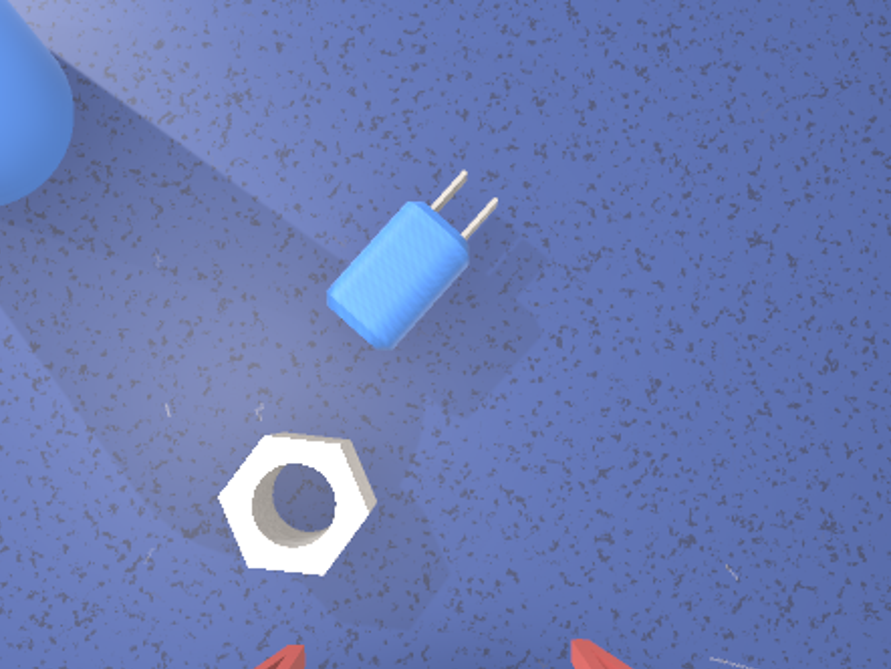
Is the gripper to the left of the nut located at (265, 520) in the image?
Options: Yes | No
No
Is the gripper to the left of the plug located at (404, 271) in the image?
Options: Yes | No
No
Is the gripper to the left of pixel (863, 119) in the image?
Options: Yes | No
Yes
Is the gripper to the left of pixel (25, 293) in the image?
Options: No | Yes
No
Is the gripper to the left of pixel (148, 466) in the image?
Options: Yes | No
No
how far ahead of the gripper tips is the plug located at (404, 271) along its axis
0.023m
